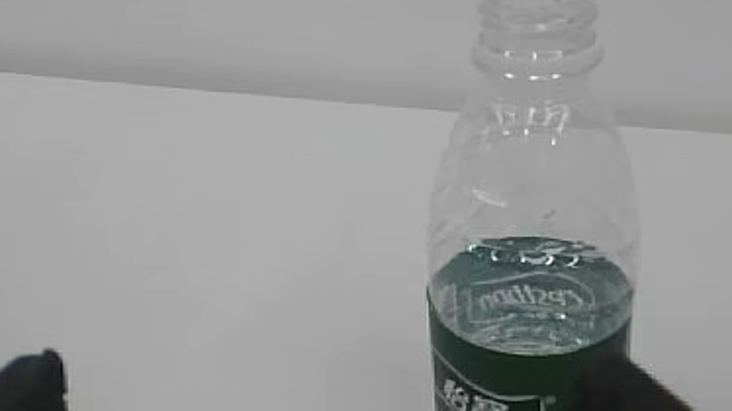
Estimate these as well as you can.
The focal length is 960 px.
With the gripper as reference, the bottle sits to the right.
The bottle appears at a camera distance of 9.9 inches.
